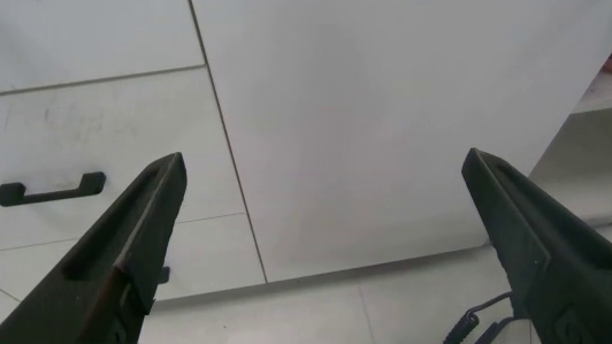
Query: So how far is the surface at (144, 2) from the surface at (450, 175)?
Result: around 39.1cm
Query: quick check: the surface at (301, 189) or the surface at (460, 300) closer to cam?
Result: the surface at (301, 189)
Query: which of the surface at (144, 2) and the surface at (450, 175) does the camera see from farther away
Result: the surface at (450, 175)
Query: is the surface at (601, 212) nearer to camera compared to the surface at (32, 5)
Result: no
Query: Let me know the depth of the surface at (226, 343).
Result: around 67.2cm
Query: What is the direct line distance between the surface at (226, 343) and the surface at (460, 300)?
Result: around 44.4cm
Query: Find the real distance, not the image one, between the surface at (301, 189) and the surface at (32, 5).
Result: around 29.4cm
